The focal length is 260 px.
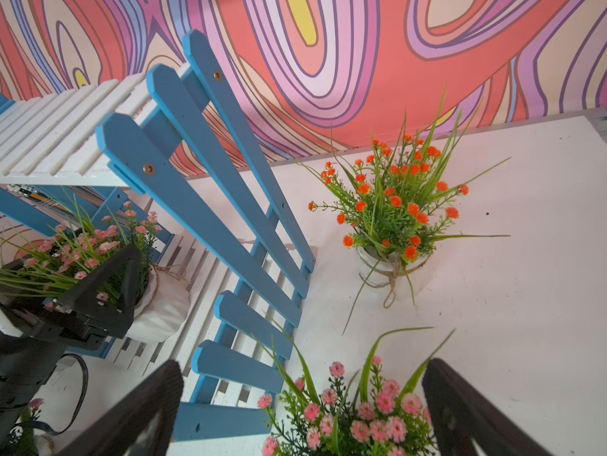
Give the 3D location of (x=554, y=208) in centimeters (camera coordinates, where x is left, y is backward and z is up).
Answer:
(-32.8, -33.0, 2.4)

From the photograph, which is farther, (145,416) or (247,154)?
(247,154)

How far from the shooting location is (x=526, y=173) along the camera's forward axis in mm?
367

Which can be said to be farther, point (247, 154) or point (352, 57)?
point (352, 57)

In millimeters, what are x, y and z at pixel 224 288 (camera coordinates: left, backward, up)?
(126, -403, -89)

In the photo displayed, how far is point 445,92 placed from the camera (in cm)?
42.7

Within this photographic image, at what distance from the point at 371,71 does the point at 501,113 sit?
23.8 cm

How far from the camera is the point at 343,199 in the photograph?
0.272m

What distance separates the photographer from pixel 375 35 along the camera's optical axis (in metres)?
0.381

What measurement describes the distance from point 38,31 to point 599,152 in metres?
0.896

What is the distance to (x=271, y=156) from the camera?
58.4 centimetres

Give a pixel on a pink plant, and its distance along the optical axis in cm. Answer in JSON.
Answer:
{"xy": [83, 249], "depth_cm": 26.7}

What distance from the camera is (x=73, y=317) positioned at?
254 millimetres

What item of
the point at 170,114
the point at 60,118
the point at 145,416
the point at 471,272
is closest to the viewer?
the point at 145,416

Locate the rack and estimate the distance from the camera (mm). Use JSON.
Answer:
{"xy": [213, 161], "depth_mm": 182}

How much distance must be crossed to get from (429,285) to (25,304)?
1.432 feet

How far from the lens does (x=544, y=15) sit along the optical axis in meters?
0.336

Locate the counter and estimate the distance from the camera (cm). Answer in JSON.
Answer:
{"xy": [544, 315], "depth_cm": 27.5}

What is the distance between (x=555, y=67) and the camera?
378mm

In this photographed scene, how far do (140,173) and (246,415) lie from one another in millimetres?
229
